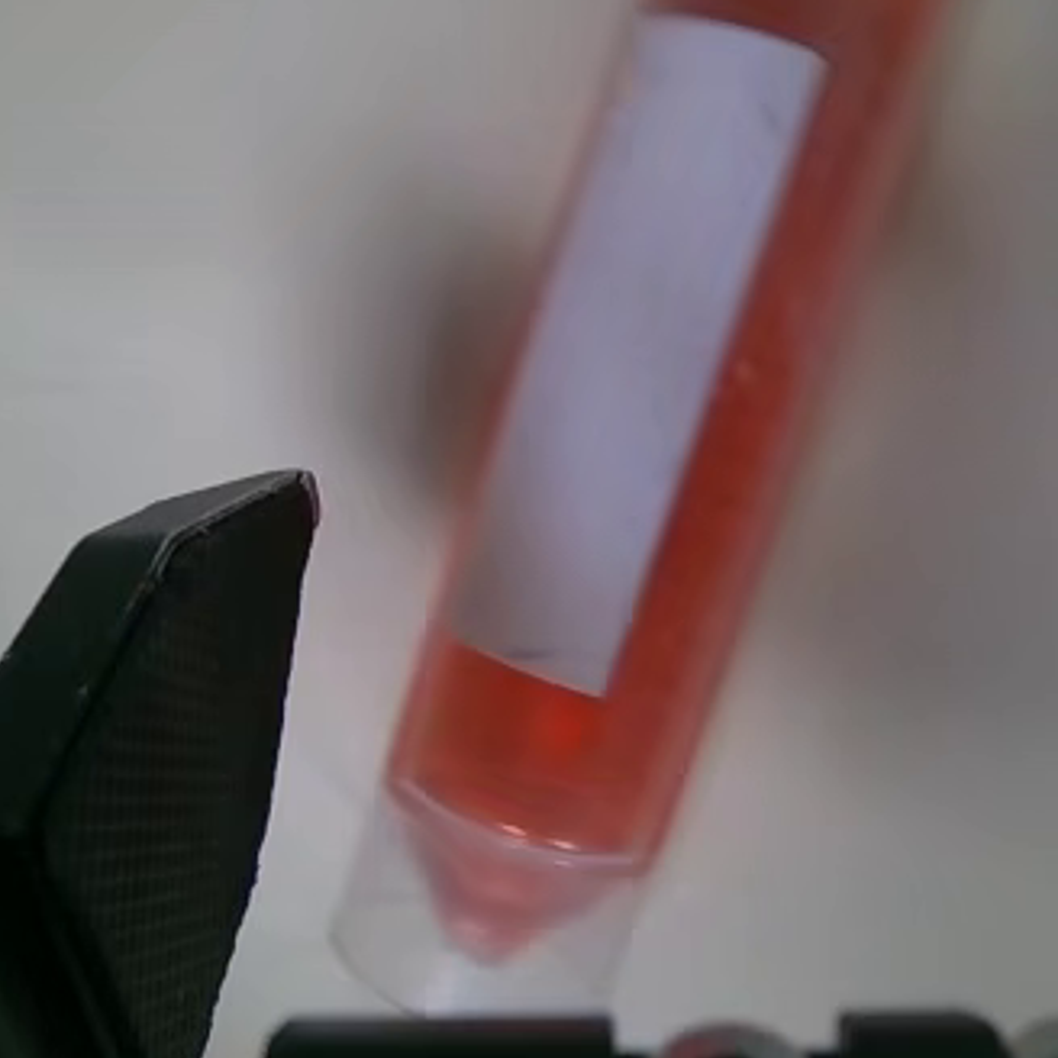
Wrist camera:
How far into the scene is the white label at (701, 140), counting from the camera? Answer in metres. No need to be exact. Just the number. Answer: 0.10
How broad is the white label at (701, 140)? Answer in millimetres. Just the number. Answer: 16
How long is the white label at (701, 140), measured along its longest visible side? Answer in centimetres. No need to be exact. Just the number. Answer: 6
